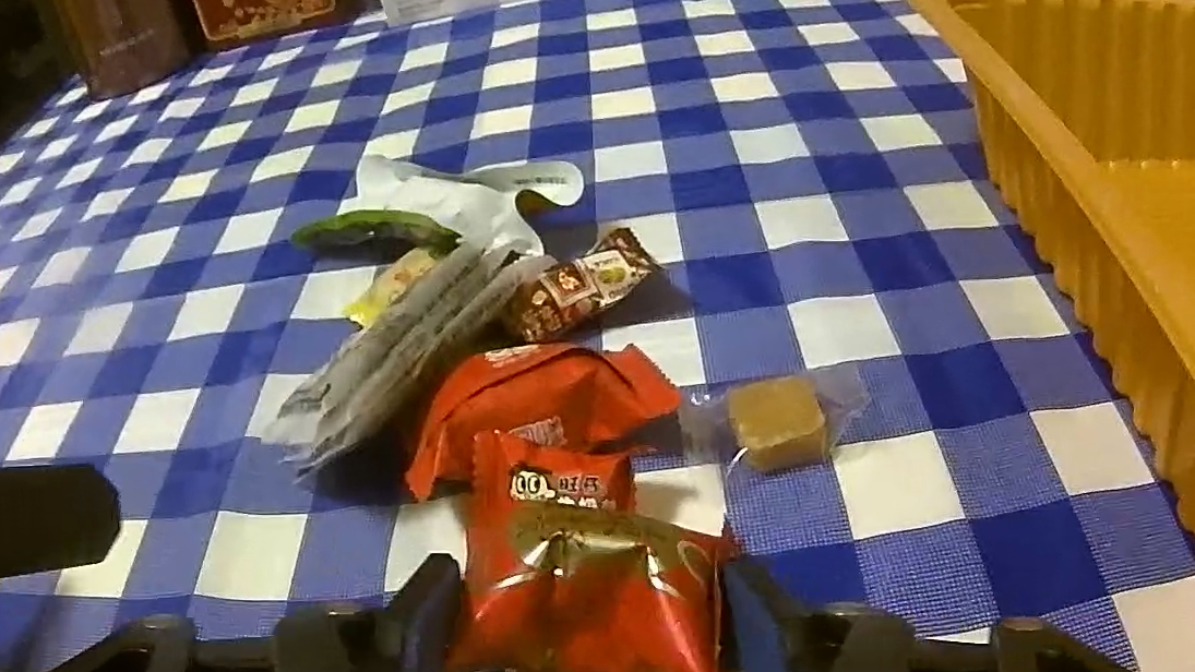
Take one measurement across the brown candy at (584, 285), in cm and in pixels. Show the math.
Physical size ≈ 4.7 cm
Endpoints: (512, 333), (643, 246)
Apparent size = sqrt((643 - 512)^2 + (333 - 246)^2) = 157 px
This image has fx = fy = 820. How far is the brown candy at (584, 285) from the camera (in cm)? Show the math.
Depth = focal length * physical size / apparent size = 820 * 4.7 / 157 = 24.5 cm
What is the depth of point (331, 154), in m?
0.365
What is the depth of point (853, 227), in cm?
25.8
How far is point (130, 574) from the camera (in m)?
0.200
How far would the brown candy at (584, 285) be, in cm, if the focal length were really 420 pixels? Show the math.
Depth = focal length * physical size / apparent size = 420 * 4.7 / 157 = 12.6 cm
